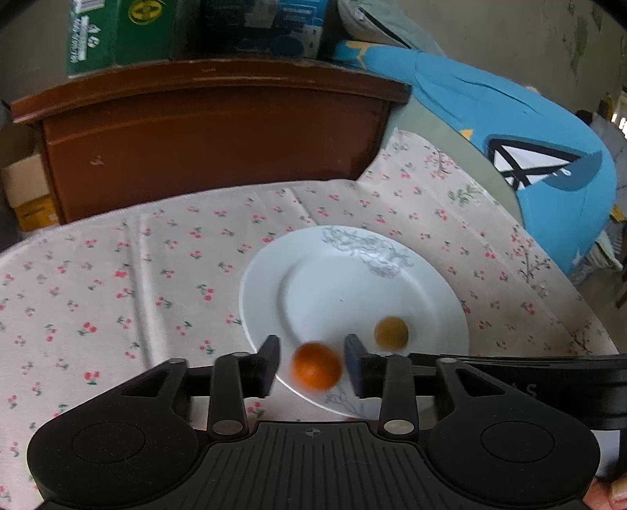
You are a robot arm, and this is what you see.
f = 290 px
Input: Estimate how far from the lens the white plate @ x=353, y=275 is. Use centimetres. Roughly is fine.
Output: It's about 28cm away.
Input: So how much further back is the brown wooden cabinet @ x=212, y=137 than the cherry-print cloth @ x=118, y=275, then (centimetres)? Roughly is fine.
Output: Roughly 6cm farther from the camera.
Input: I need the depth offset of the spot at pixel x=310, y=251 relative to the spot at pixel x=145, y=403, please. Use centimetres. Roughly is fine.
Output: 22cm.
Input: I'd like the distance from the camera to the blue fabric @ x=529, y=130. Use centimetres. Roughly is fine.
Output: Approximately 21cm.
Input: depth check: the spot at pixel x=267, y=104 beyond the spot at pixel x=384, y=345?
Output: Yep
